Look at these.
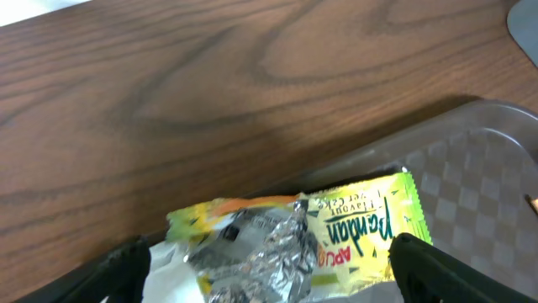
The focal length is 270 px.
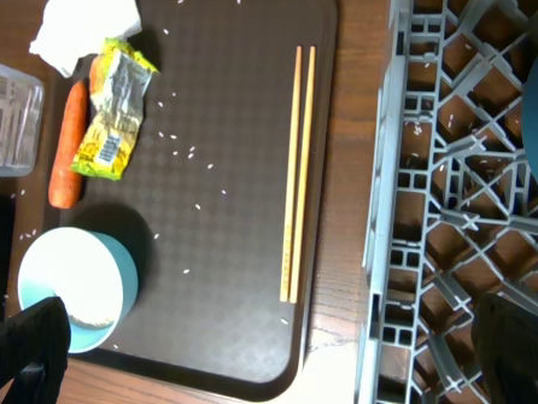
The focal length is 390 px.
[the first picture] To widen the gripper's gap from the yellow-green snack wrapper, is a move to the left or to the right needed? left
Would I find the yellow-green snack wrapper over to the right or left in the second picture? left
